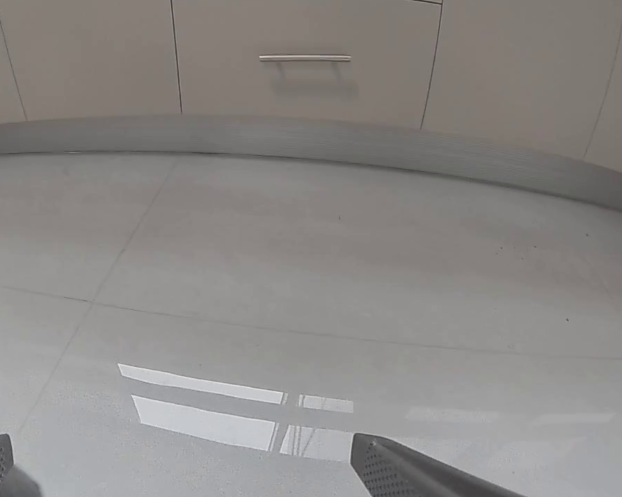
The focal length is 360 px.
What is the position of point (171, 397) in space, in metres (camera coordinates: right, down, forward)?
(-0.129, 0.149, 0.318)

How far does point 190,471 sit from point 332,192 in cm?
52.4

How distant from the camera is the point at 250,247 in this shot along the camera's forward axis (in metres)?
0.524

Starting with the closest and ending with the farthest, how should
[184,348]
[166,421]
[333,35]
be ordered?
1. [166,421]
2. [184,348]
3. [333,35]

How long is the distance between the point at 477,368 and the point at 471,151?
49.4 cm

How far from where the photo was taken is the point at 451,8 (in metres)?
0.546

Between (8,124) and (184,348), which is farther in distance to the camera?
(8,124)

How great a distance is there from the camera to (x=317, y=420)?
1.089 ft

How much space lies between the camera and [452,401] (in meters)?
0.374

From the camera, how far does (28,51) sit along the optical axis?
0.518 meters

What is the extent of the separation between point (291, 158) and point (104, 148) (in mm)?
436

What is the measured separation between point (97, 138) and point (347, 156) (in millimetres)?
562

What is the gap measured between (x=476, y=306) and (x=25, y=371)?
0.569 meters

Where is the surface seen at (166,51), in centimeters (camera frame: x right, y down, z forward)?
(-23.5, -36.3, 56.5)

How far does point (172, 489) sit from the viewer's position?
0.823ft

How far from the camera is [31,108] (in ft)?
1.946

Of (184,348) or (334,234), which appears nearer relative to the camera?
(184,348)

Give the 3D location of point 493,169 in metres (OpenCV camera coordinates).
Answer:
(0.401, -0.166, 0.784)

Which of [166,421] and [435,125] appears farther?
[435,125]

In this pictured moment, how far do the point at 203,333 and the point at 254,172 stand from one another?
411 millimetres

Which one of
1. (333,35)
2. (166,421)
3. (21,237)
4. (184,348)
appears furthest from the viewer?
(333,35)

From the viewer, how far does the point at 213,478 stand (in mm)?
268

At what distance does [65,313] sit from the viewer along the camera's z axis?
0.367 metres
